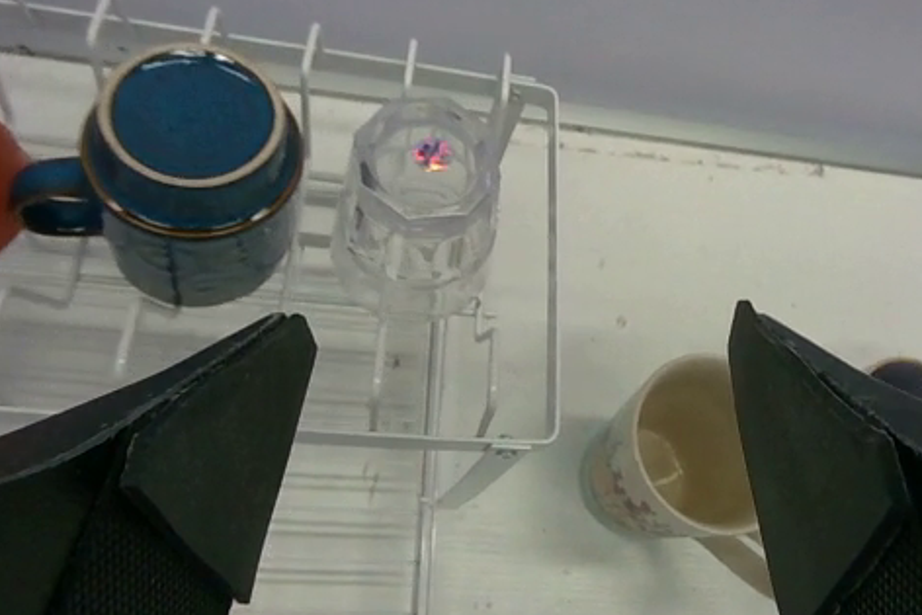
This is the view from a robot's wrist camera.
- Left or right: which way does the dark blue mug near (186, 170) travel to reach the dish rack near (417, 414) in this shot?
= right
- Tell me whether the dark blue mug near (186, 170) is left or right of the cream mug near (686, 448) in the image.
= left
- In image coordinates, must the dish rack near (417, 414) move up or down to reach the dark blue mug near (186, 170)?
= up
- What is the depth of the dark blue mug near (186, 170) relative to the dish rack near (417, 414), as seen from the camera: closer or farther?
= closer
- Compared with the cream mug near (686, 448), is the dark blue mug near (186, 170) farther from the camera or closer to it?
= closer
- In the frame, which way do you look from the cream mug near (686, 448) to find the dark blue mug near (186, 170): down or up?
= up
